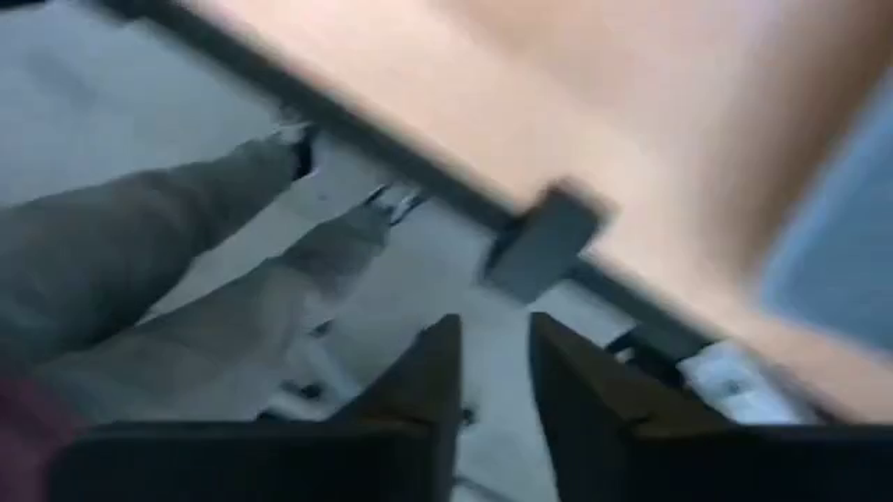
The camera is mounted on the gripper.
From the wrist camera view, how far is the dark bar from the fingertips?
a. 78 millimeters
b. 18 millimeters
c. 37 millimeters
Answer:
a.
